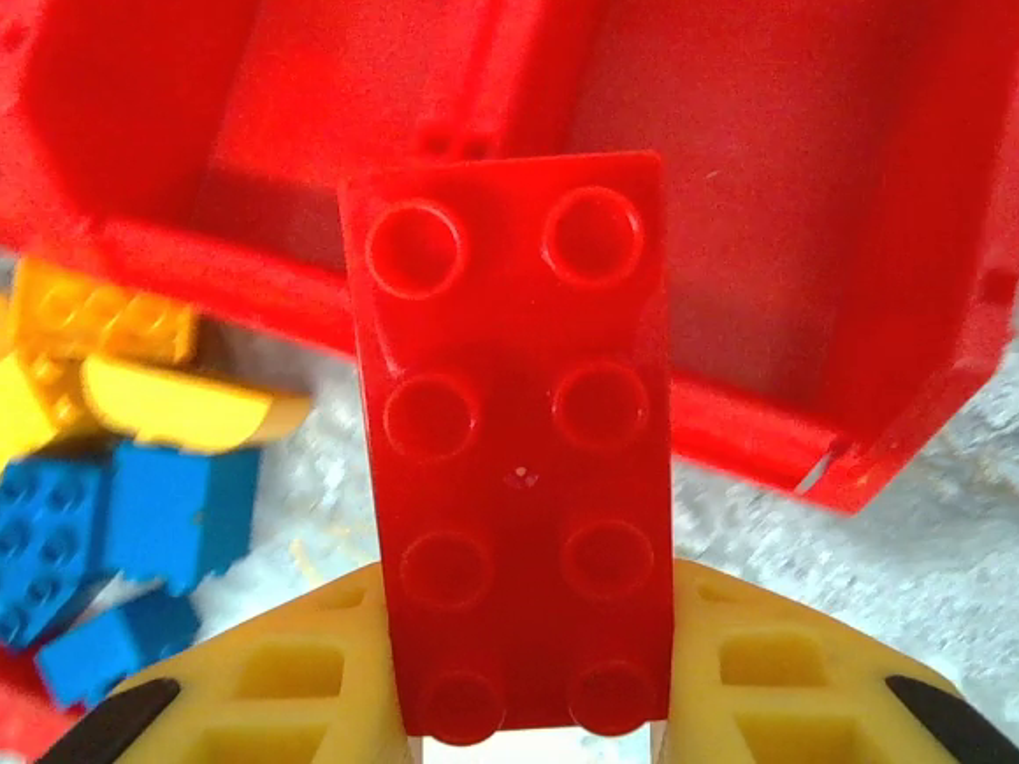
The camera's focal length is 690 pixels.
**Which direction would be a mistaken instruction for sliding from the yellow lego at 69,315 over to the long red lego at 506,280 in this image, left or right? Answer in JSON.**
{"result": "left"}

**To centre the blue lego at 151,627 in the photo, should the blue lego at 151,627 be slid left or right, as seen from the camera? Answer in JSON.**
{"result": "right"}

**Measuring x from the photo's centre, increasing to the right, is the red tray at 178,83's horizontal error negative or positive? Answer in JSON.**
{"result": "negative"}

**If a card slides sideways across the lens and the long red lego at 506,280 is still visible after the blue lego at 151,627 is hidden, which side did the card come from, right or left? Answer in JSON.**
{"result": "left"}

